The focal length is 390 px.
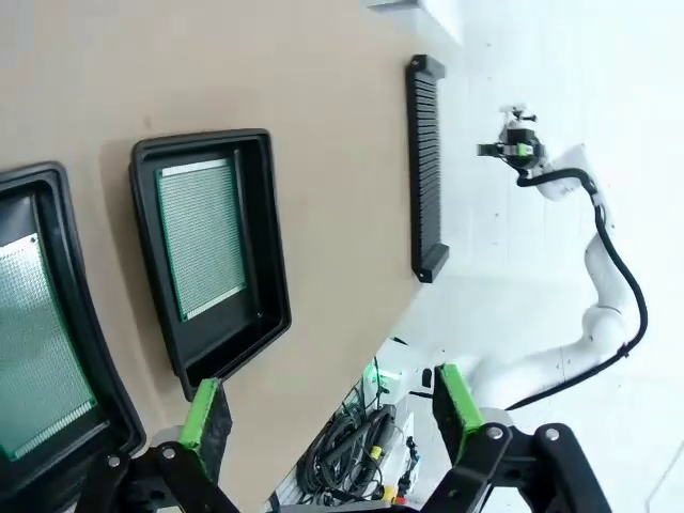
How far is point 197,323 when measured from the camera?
297 mm

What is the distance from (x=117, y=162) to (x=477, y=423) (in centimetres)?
24.5

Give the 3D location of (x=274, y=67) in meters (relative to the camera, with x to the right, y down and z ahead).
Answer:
(-0.066, -0.193, 0.348)

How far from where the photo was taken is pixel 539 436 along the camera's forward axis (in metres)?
0.091

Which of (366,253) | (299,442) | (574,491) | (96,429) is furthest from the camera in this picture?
(366,253)

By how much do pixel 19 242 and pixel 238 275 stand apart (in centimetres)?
19.9

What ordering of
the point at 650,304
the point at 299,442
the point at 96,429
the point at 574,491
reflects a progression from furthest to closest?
the point at 650,304, the point at 299,442, the point at 96,429, the point at 574,491

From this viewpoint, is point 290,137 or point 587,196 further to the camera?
point 587,196

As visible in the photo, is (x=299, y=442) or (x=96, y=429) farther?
(x=299, y=442)

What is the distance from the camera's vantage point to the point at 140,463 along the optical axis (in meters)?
0.087

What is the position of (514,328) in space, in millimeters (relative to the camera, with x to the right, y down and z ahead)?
(928, 357, 1908)

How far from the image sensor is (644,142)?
1.375m

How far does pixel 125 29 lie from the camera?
198 mm

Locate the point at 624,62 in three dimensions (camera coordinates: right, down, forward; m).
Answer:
(1.355, -0.952, 1.306)

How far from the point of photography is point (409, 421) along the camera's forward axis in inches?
49.61

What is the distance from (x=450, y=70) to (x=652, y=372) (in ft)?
6.396

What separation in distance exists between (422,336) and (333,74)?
192.6cm

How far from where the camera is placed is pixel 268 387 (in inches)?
15.51

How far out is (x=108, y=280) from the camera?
0.723 feet

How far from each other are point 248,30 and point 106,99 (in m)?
0.165

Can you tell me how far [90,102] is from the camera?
19.0cm

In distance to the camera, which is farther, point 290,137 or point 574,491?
point 290,137

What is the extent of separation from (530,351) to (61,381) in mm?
2132
